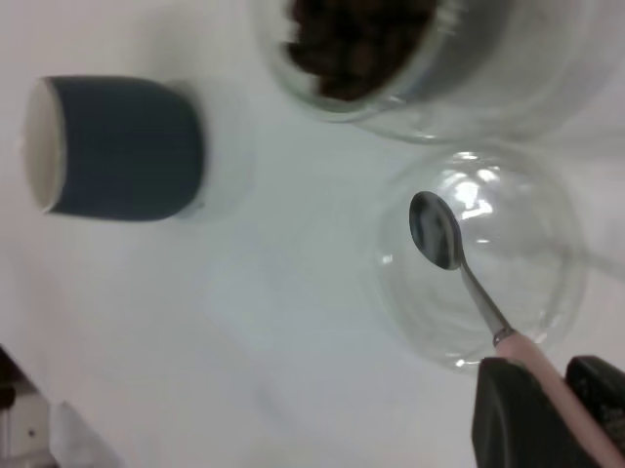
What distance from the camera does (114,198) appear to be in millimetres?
352

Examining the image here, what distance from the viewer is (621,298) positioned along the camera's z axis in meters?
0.20

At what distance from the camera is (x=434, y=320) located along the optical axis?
0.26 m

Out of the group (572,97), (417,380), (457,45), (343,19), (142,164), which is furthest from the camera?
(142,164)

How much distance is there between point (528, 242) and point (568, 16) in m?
0.08

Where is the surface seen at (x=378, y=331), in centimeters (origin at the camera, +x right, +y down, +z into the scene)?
(3.4, 4.4, 28.3)

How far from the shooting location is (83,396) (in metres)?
0.59

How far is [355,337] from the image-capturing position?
29.5 cm

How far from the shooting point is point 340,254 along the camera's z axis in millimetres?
297

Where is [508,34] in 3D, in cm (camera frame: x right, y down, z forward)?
(7.3, -7.5, 21.8)

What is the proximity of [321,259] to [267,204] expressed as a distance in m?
0.05

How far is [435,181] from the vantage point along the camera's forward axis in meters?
0.25

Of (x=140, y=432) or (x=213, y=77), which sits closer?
(x=213, y=77)

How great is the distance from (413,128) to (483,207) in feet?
0.15

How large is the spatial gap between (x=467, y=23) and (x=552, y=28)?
36 mm

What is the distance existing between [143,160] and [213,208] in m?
0.06

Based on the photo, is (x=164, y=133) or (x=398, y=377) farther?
(x=164, y=133)

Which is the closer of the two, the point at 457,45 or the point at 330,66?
the point at 330,66

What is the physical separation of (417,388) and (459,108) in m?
0.12

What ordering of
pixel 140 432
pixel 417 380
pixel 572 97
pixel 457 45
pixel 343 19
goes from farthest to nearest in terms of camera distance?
pixel 140 432, pixel 417 380, pixel 457 45, pixel 572 97, pixel 343 19

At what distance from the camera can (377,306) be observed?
282 mm

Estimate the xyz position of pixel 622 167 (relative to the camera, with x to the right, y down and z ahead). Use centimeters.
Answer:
(10.2, -2.3, 19.3)

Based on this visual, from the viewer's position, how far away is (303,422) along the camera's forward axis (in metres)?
0.33
